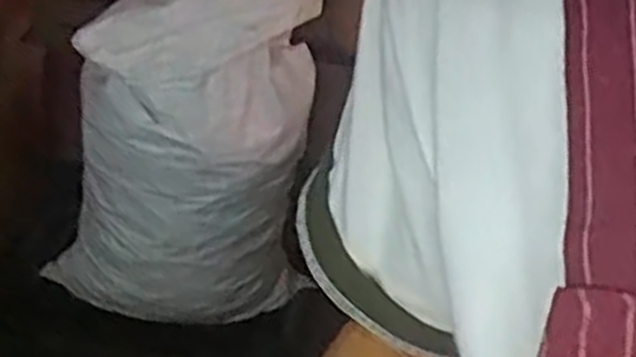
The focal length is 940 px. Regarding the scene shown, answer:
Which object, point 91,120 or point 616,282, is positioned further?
point 91,120

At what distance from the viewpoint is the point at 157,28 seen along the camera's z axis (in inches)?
49.51

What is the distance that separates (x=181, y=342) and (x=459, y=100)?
1.547 metres

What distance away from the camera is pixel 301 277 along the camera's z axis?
1.712 metres

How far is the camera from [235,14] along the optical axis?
1312 millimetres

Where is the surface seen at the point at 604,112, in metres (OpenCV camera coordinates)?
(0.064, -0.015, 0.215)

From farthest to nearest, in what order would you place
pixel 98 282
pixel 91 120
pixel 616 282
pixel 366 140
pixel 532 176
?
pixel 98 282
pixel 91 120
pixel 366 140
pixel 532 176
pixel 616 282

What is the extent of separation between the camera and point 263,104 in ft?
4.553

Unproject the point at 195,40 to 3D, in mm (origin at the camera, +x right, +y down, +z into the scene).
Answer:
(-167, -187, 1289)

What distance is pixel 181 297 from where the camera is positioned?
160.8 centimetres

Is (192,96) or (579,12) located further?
(192,96)

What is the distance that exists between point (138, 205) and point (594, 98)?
4.016 ft

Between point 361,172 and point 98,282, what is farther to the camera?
point 98,282

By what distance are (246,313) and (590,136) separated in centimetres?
152.0

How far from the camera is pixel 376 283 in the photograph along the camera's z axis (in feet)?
1.166

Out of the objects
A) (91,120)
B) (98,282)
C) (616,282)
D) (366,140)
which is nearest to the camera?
(616,282)

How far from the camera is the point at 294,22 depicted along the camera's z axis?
1.386m

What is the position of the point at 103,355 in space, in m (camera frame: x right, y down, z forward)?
(-0.395, 0.325, 1.699)

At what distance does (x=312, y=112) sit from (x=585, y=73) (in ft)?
4.105

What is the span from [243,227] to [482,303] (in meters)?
1.218

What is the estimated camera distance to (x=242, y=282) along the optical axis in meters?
1.590

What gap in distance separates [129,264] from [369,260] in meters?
1.216

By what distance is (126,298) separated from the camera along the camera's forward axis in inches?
64.79
